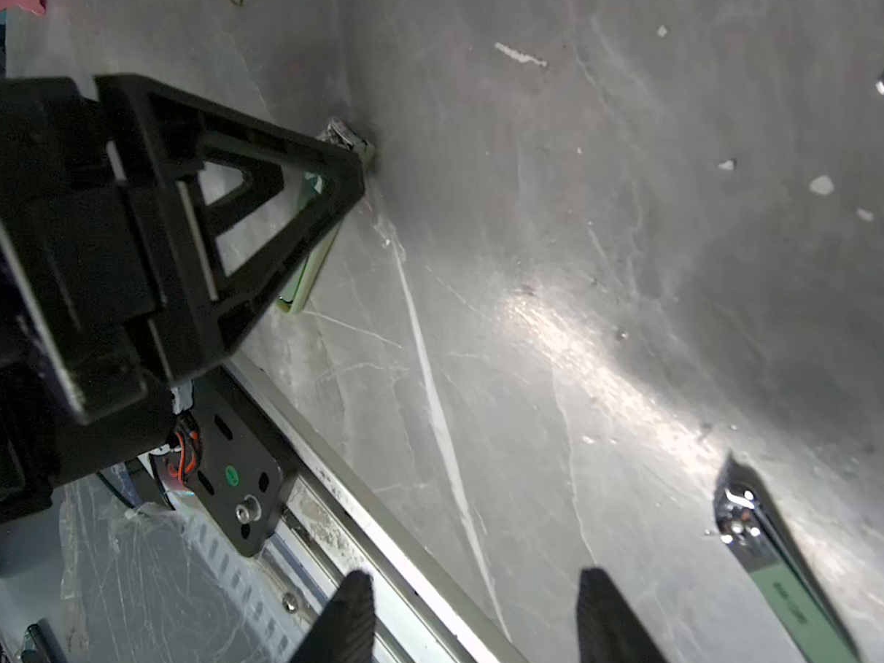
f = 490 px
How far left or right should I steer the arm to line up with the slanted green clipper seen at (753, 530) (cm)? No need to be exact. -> 8 centimeters to the right
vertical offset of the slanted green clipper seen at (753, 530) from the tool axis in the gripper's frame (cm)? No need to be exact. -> 2 centimeters down
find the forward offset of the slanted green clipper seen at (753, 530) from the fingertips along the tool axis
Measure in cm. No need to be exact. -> 4 centimeters
